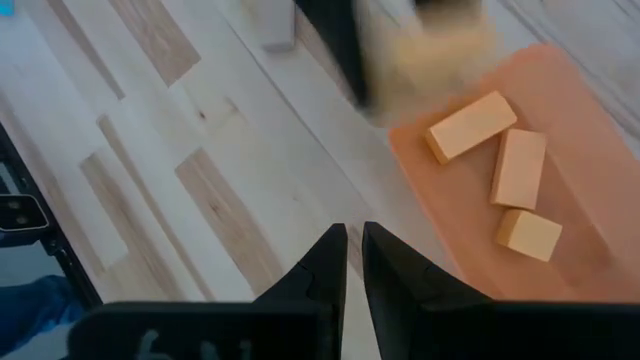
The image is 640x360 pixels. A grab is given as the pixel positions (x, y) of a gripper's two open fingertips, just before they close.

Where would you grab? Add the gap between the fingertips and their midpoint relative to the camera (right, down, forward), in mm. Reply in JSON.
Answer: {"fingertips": [[448, 106], [482, 157]], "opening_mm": 52, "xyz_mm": [119, -44, 273]}

